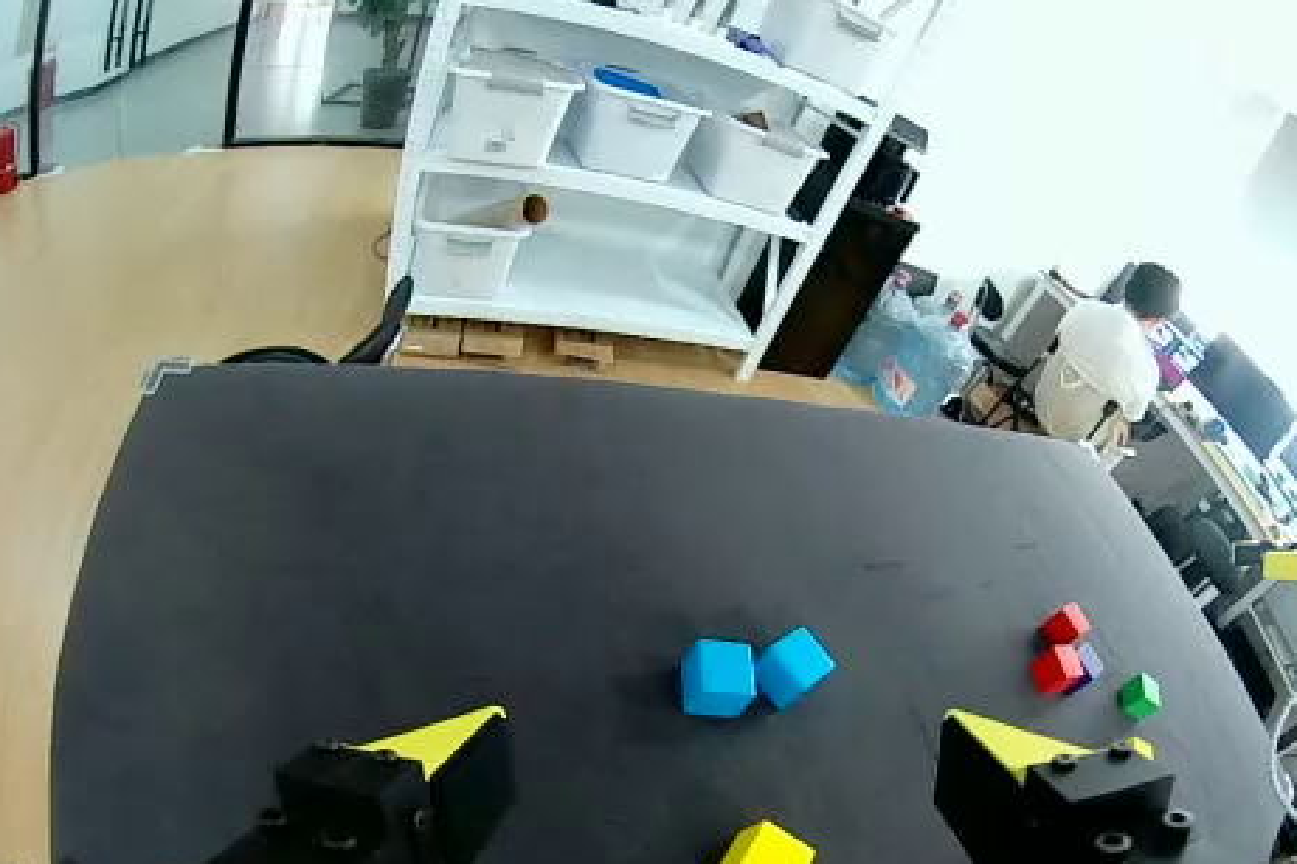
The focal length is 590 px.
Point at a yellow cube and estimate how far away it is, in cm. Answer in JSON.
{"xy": [766, 862], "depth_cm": 22.8}
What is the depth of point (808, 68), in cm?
117.2
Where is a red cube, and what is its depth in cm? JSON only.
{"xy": [1053, 671], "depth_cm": 40.7}
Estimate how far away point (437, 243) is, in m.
1.276
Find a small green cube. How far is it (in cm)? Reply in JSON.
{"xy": [1140, 699], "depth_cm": 42.8}
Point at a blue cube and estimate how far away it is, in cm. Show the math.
Pixel: (716, 665)
Opposite edges: (682, 678), (752, 678)
Size in the image = 752 - 682 = 70 px
Actual size ≈ 3.5 cm
Depth = focal length × actual size / size in the image = 590 × 3.5 / 70 = 29.5 cm
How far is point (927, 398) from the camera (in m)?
2.178
